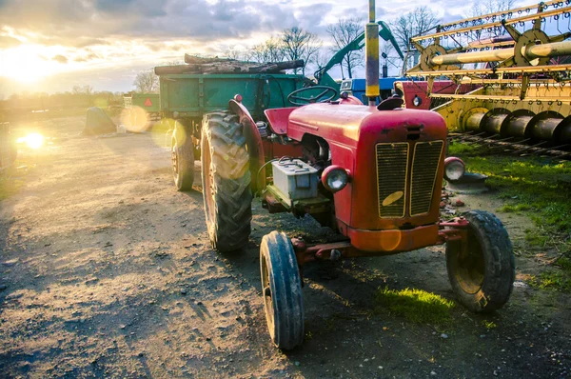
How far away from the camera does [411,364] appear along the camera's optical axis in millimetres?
2730

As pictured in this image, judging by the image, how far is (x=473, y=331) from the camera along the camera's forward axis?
9.99ft

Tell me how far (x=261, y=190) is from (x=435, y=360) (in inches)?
85.9

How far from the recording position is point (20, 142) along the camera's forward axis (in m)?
15.7

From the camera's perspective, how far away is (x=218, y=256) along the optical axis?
4.56 m

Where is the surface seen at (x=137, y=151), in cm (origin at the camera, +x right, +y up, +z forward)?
(-403, 102, 1245)

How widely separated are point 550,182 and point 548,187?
42 centimetres

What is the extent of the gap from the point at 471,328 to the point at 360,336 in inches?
29.9

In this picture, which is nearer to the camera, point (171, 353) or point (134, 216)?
point (171, 353)

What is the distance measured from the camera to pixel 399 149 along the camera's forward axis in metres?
2.80

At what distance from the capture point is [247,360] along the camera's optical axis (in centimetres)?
287

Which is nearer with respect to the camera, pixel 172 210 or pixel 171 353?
pixel 171 353

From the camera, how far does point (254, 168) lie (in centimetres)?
454

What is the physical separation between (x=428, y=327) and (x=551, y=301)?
3.41 ft

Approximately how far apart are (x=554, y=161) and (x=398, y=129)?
7.09 metres

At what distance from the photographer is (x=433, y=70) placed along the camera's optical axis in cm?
944

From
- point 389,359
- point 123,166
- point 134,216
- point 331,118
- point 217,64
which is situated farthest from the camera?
point 123,166

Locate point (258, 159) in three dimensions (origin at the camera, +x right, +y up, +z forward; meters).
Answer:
(-0.26, 0.29, 4.37)

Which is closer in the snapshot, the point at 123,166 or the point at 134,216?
the point at 134,216

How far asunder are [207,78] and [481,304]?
5.09m

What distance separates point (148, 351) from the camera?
2.99 m

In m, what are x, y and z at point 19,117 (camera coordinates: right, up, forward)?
(-15.28, 4.13, 26.30)

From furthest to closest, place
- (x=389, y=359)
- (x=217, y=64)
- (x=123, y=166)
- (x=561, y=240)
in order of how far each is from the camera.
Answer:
(x=123, y=166)
(x=217, y=64)
(x=561, y=240)
(x=389, y=359)
